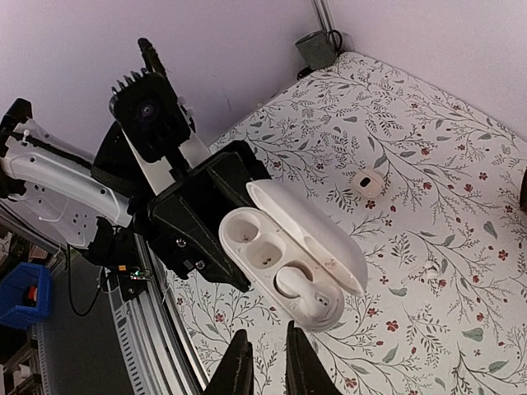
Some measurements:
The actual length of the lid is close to 5.9 cm.
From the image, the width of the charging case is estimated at 5.8 cm.
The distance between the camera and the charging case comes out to 11.4 cm.
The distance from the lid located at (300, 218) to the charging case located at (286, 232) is 1.3 cm.
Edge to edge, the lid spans 1.6 cm.
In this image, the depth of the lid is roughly 10.4 cm.
